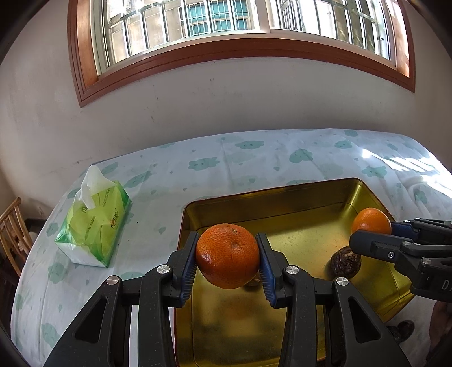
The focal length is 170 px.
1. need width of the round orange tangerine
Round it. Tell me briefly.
Best guess: 0.04 m.
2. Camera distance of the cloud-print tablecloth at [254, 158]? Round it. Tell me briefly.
Somewhere near 0.35 m.
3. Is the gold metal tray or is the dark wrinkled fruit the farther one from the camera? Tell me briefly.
The gold metal tray is farther.
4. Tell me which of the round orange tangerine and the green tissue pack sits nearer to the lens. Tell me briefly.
Pretty sure it's the round orange tangerine.
